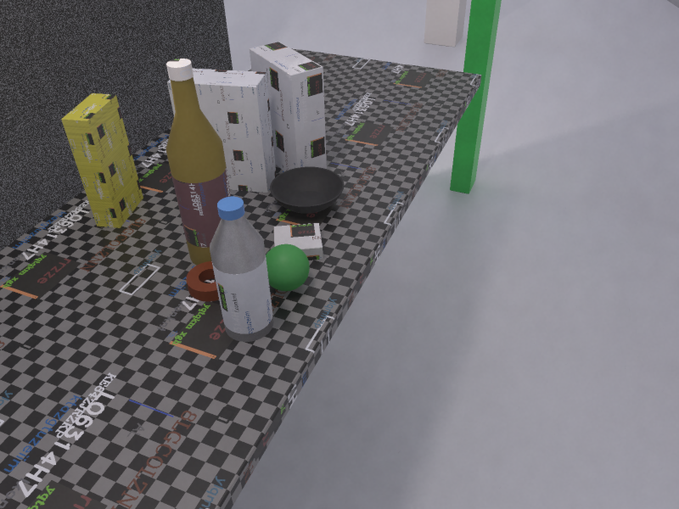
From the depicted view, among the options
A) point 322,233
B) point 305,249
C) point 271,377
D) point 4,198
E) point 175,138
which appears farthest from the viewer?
point 4,198

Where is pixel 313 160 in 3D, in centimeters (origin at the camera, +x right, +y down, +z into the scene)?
(-4.6, -16.8, 107.6)

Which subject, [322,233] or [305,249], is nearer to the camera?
[305,249]

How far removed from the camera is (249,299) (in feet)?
2.439

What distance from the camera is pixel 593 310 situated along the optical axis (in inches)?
70.15

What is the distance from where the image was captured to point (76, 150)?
2.969 feet

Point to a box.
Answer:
[301,238]

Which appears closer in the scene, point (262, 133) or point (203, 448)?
point (203, 448)

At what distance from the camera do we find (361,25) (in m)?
3.808

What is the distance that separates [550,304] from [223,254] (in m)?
1.352

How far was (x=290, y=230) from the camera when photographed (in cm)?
93.6

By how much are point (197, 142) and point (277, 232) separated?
206mm

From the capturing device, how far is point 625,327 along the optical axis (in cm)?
172.6

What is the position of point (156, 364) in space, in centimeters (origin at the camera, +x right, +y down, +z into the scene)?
(-23.1, 13.9, 76.0)

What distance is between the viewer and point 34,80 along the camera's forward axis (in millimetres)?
1134

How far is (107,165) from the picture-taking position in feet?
3.060

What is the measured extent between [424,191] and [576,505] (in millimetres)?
1280

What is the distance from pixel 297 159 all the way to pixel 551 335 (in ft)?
3.347
